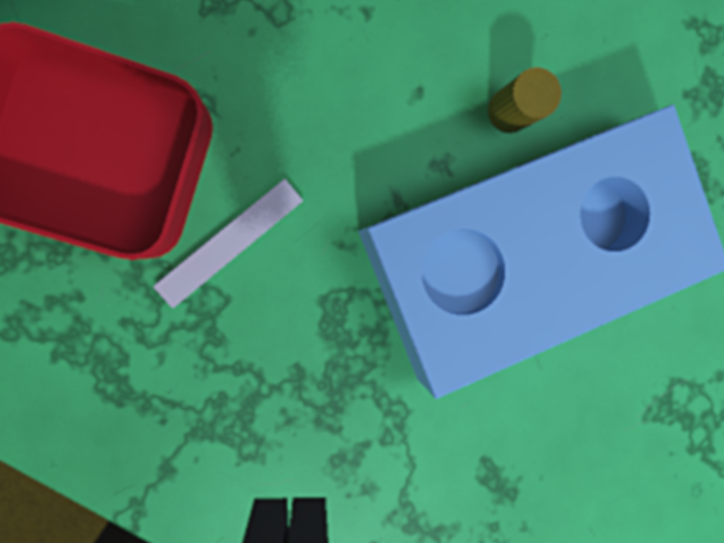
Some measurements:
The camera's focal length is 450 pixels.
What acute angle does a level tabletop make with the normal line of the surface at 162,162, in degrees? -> about 90°
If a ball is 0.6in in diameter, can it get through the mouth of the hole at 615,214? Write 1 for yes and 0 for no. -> 1
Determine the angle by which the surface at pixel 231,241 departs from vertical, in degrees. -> about 90°
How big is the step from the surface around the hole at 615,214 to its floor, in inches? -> about 0.6in
